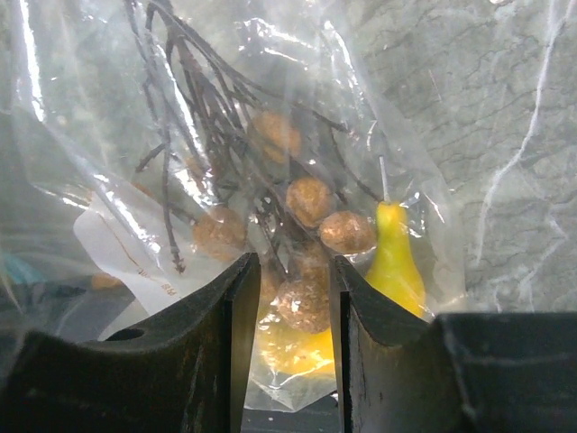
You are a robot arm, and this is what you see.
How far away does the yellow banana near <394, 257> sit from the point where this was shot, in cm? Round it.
The camera is 17 cm from the yellow banana near <394, 257>.
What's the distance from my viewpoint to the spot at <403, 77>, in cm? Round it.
15 cm.
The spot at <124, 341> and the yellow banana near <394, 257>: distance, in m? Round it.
Around 0.12 m.
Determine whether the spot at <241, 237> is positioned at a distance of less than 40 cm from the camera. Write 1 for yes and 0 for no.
1
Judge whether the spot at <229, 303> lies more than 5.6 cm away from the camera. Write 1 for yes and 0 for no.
1
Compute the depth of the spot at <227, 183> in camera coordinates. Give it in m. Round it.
0.18 m, roughly.
